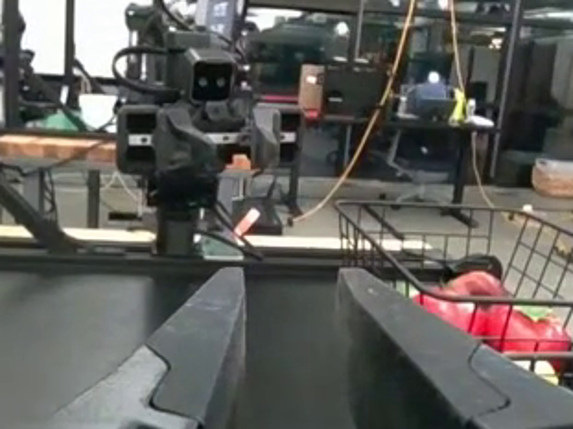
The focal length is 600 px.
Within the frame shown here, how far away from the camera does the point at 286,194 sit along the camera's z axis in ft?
12.19

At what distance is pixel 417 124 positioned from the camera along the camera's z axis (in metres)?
4.21

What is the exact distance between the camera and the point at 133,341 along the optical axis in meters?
0.56

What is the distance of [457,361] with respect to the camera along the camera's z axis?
7.1 cm

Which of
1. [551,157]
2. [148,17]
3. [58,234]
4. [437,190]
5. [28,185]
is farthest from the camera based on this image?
[551,157]

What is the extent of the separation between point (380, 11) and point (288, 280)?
405.8cm

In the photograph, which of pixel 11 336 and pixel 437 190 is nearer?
pixel 11 336

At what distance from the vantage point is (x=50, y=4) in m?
3.78

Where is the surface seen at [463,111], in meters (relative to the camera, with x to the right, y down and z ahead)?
(1.261, -0.743, 4.360)

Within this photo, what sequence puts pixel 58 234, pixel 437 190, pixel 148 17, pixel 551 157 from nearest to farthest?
pixel 148 17, pixel 58 234, pixel 437 190, pixel 551 157

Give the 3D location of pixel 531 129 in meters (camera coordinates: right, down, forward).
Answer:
(2.034, -0.711, 5.100)

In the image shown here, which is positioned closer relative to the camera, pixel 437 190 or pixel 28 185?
pixel 28 185

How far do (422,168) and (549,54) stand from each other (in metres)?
1.53

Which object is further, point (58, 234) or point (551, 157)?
point (551, 157)

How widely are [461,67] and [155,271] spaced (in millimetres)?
4476

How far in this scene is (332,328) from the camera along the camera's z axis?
2.066 feet

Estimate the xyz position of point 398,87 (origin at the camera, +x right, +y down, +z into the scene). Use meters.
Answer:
(0.822, -0.941, 4.454)

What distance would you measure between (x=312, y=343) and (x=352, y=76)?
348.7 centimetres

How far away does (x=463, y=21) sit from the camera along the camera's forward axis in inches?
184.55

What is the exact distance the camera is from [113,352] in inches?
20.90

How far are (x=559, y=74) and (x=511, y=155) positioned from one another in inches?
30.14

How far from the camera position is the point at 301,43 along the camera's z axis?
4297mm

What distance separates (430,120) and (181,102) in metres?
3.88
